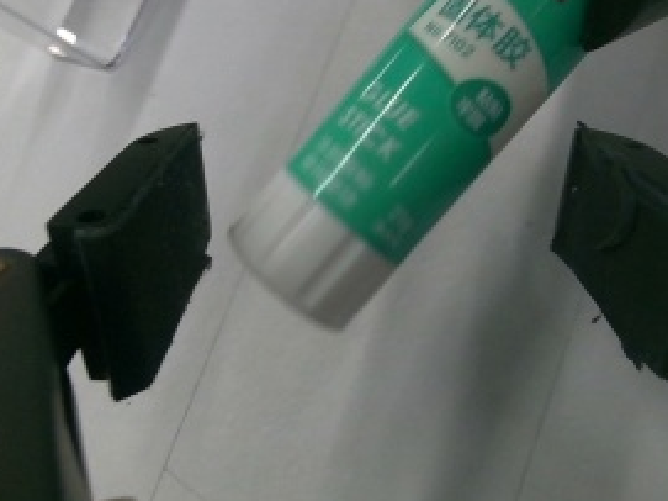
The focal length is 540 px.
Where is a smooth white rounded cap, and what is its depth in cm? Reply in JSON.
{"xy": [316, 265], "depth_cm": 7.9}
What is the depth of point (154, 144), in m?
0.101
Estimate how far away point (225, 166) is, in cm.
18.1
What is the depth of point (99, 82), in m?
0.230
